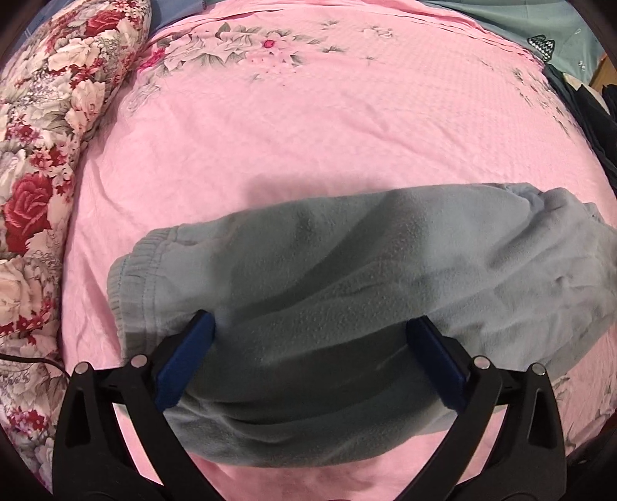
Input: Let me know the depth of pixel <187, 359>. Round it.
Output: 8cm
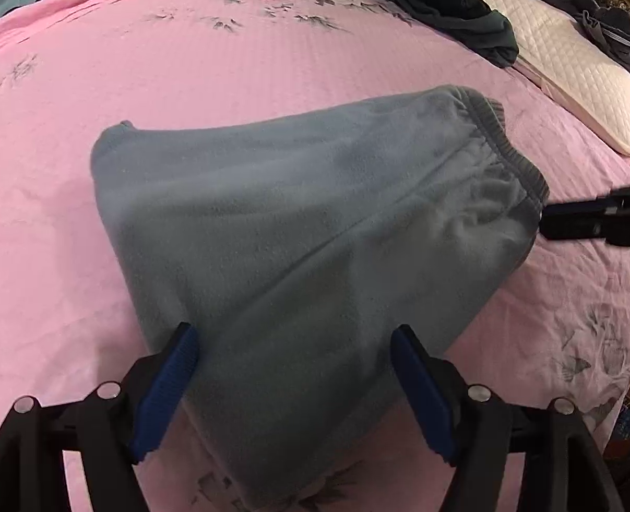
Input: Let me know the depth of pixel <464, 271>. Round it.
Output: 15cm
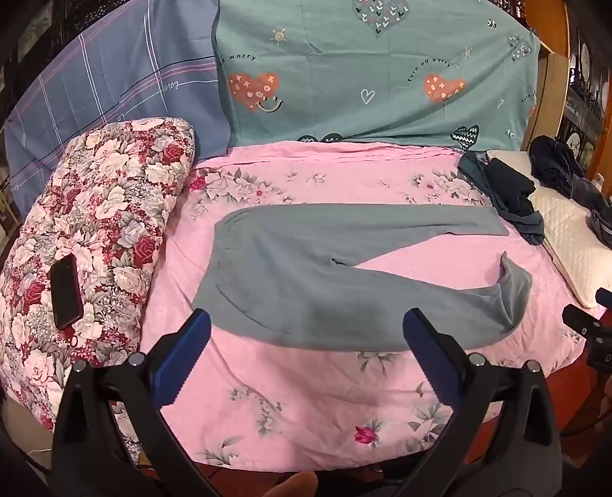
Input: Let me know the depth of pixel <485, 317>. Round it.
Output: 31cm
